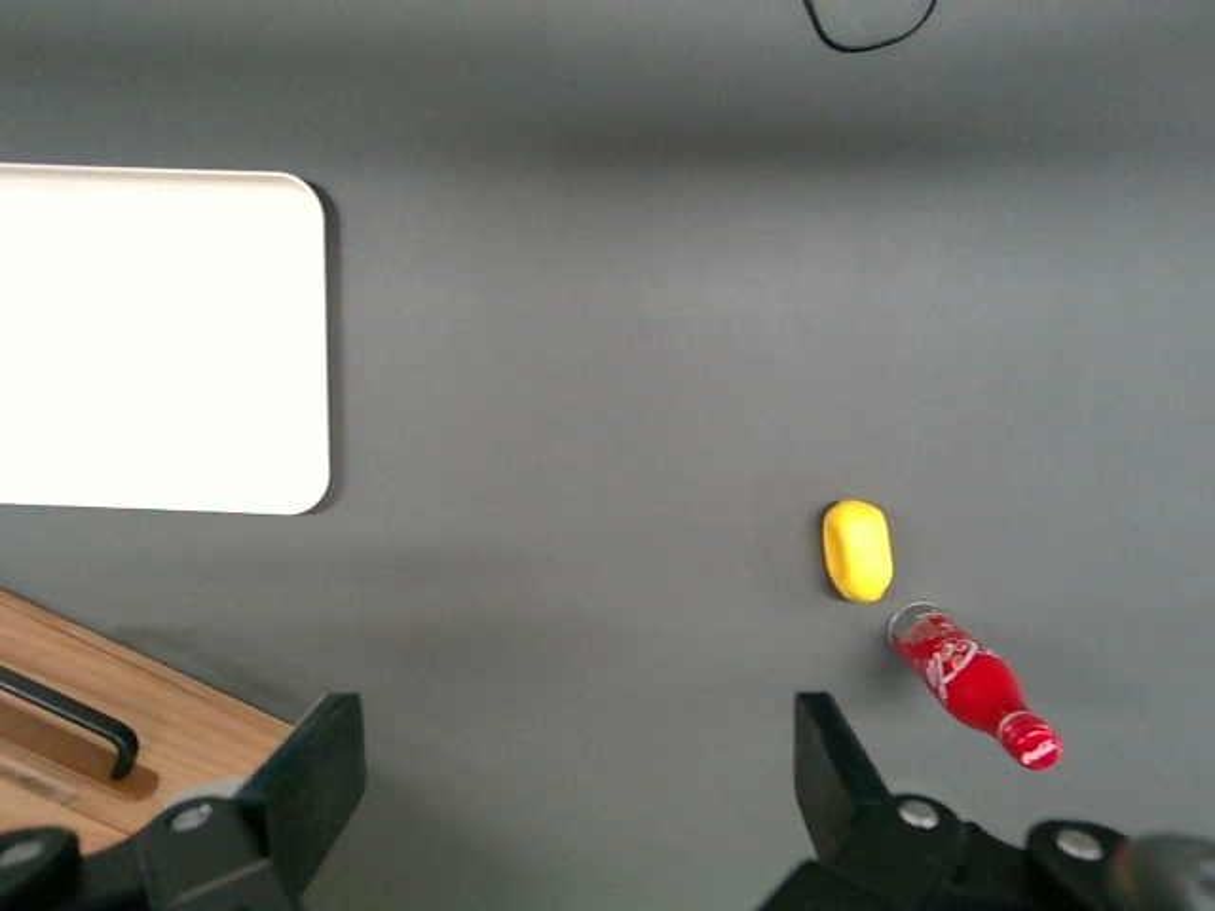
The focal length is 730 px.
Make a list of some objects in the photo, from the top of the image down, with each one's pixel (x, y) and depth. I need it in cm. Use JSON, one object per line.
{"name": "white rectangular tray", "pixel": [164, 333], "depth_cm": 56.7}
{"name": "yellow oval object", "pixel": [857, 538], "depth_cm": 55.0}
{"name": "red Coca-Cola bottle", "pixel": [965, 676], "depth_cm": 48.9}

